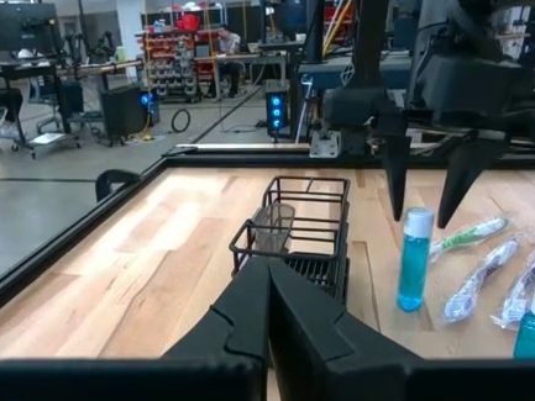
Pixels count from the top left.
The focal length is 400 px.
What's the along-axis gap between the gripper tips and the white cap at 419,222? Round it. 0.24 m
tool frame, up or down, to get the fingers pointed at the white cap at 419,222 Down
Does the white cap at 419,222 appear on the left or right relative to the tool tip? Right
